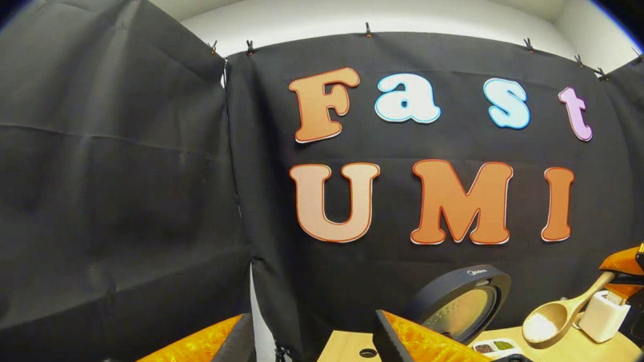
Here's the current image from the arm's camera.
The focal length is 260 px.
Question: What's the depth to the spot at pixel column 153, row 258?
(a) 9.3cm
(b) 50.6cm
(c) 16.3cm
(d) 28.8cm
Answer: b

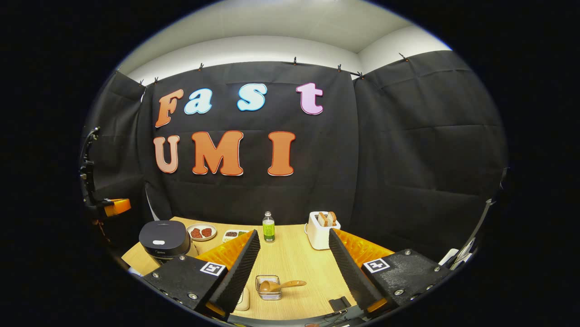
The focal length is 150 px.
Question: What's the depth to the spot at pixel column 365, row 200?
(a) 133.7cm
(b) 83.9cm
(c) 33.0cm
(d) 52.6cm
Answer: b

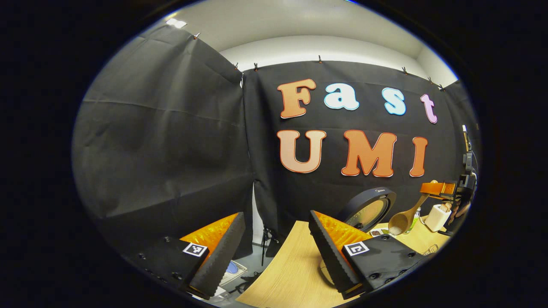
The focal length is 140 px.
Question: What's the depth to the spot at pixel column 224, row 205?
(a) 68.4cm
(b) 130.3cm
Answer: a

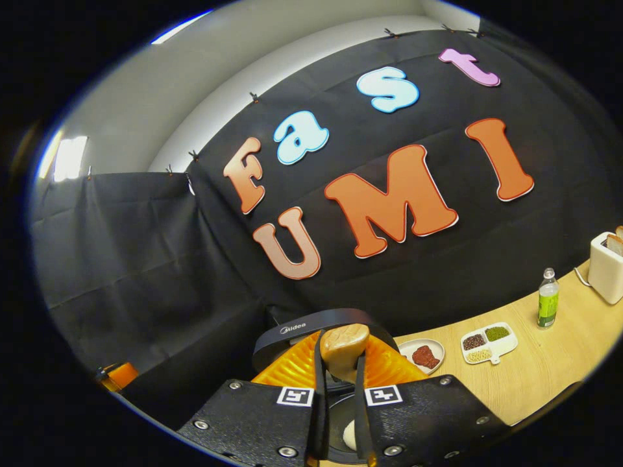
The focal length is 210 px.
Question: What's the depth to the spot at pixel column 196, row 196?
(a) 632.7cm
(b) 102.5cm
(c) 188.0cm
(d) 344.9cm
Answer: b

